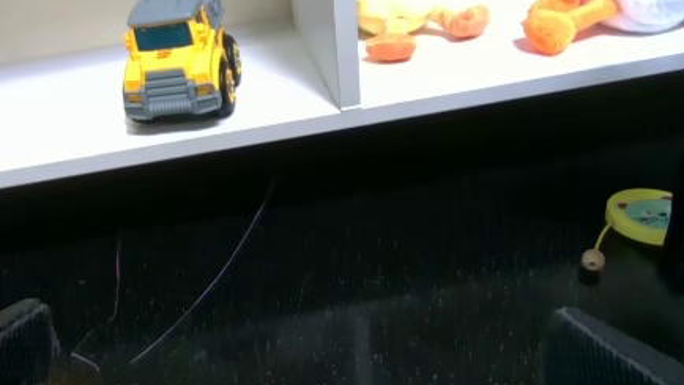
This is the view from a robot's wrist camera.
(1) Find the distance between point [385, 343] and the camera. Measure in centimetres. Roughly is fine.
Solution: Around 28 cm.
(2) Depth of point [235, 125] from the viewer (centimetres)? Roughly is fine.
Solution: Around 30 cm.
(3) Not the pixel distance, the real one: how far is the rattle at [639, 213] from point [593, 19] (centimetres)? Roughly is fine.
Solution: Around 12 cm.
